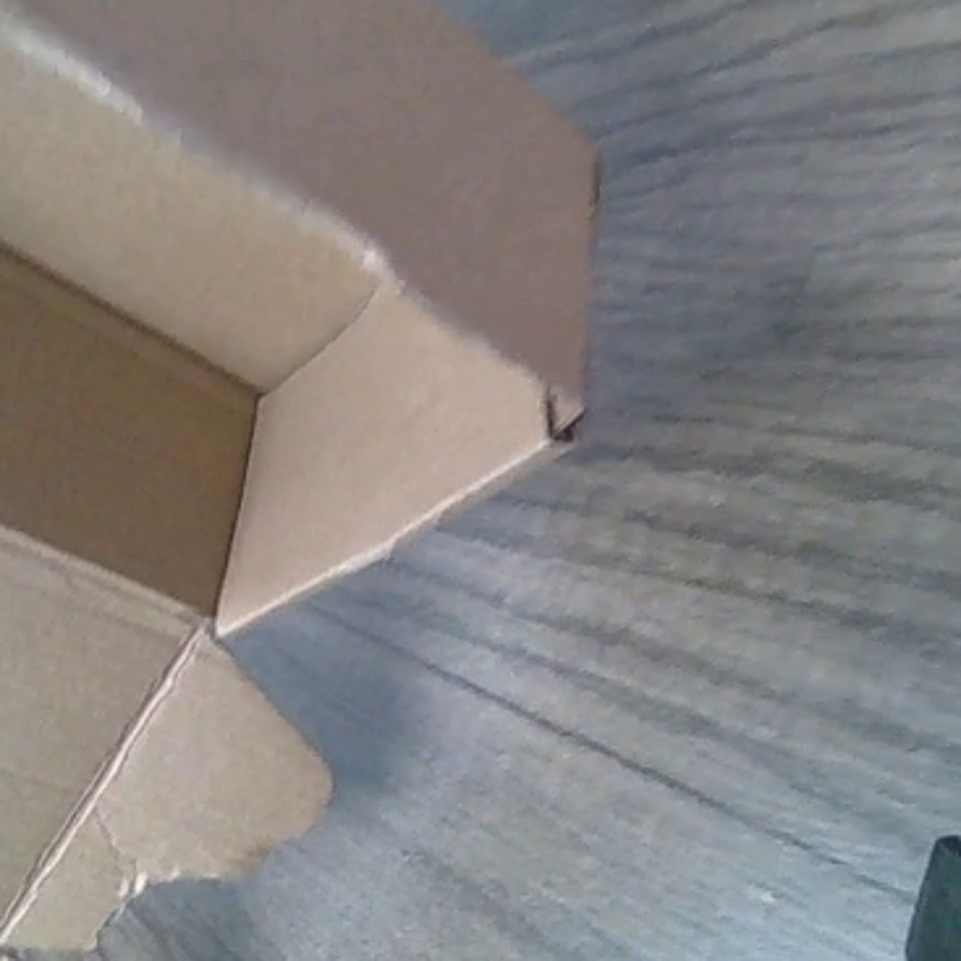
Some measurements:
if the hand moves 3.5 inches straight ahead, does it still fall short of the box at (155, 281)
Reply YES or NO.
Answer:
YES
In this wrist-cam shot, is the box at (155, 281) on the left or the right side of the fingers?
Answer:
left
